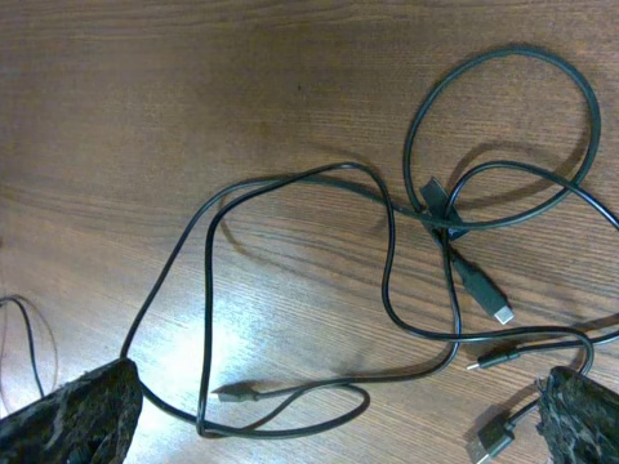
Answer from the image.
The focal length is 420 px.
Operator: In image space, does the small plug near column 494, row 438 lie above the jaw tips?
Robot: No.
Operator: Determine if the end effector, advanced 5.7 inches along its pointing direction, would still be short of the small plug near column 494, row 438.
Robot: No.
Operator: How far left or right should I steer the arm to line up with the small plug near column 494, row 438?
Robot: Right: 80 millimetres.
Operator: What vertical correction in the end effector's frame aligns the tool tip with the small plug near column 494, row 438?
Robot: Down: 124 millimetres.
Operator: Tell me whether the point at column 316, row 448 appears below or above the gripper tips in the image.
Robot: Below.
